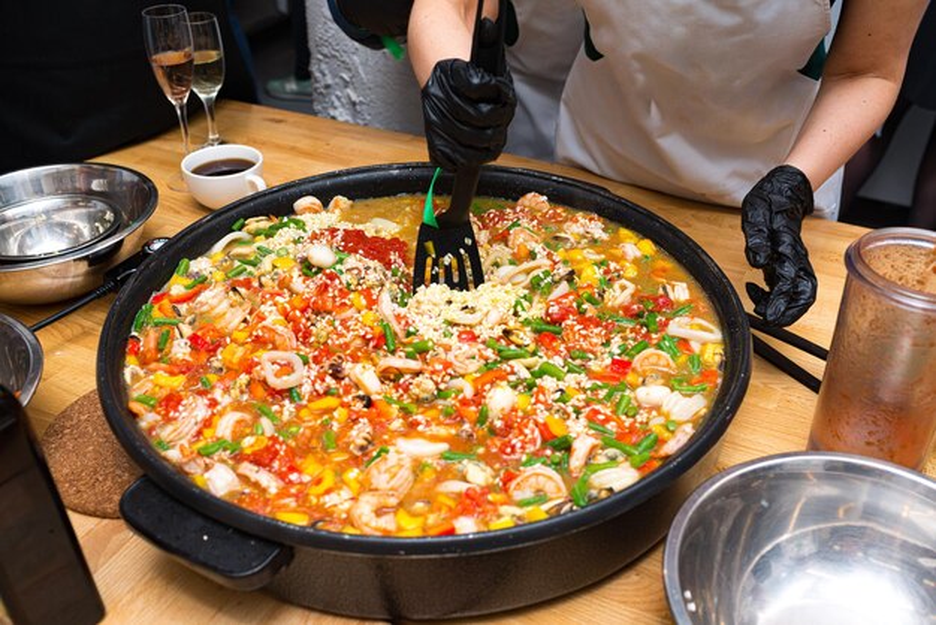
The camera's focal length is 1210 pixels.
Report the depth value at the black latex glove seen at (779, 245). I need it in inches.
51.5 inches
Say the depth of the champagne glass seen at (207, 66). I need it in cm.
169.3 centimeters
